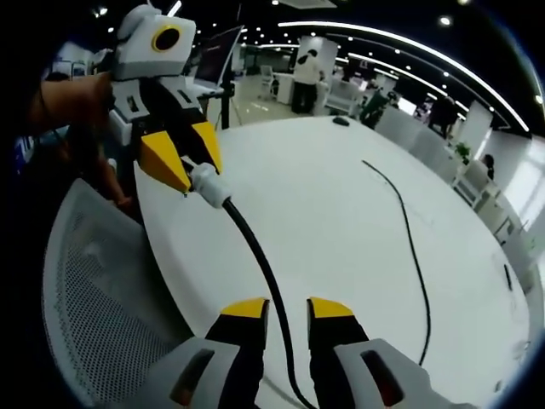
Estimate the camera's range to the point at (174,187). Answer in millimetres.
It's roughly 102 millimetres from the lens.
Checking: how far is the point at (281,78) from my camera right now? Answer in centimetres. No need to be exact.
About 337 centimetres from the camera.
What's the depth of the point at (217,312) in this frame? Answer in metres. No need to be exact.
0.20 metres or so.
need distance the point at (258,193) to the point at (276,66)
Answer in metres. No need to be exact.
Best guess: 6.01 metres.
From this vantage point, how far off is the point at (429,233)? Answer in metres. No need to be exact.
The camera is 0.38 metres from the point at (429,233).
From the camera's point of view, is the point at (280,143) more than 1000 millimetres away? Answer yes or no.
no
